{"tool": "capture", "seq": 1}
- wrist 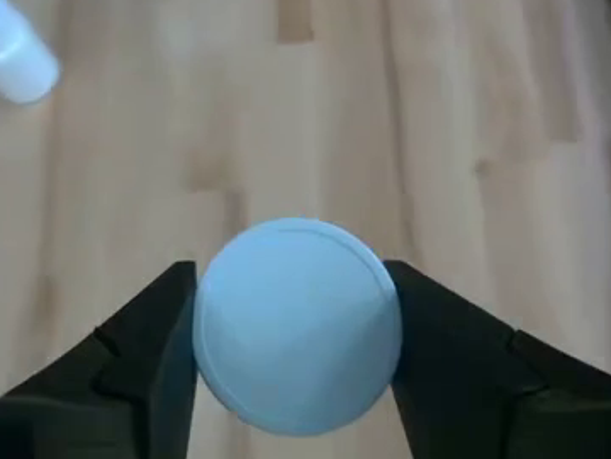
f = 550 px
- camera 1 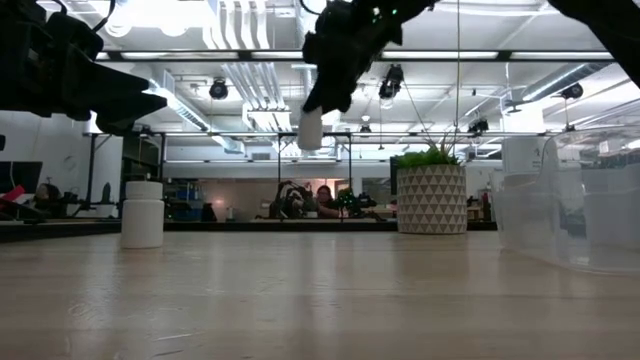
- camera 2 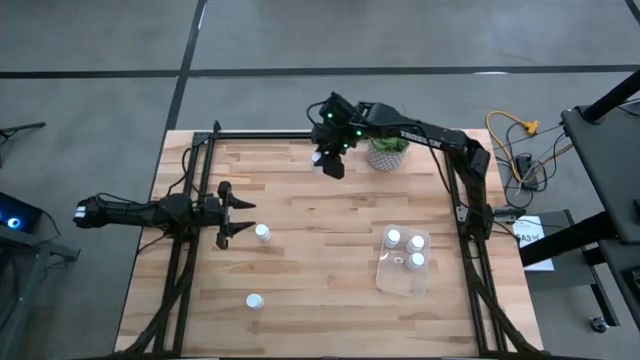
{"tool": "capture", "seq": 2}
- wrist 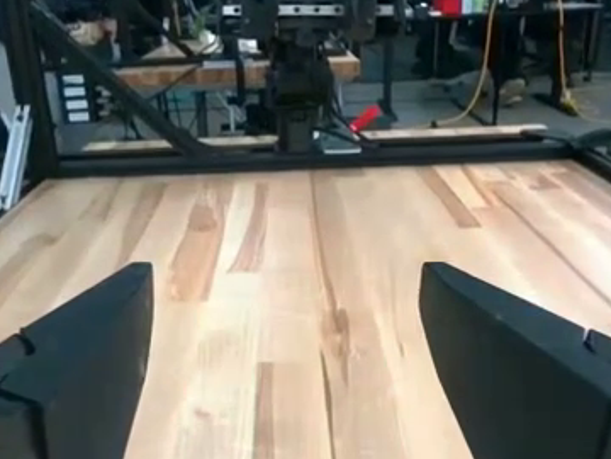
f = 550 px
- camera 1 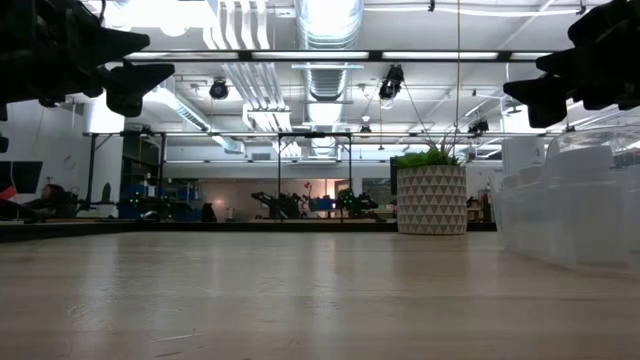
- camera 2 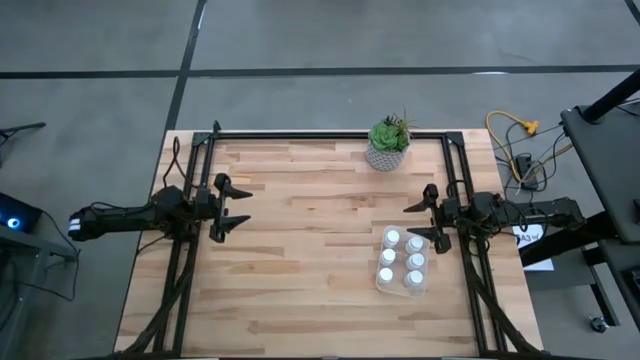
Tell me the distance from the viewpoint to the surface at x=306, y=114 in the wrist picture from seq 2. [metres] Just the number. 0.735
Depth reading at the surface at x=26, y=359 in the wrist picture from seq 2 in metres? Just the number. 0.065
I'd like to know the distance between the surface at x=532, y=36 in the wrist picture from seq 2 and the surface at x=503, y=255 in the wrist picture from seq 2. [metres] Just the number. 4.339
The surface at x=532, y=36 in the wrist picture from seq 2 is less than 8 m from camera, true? Yep
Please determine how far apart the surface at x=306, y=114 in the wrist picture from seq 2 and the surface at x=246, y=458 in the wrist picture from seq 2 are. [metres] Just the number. 0.510
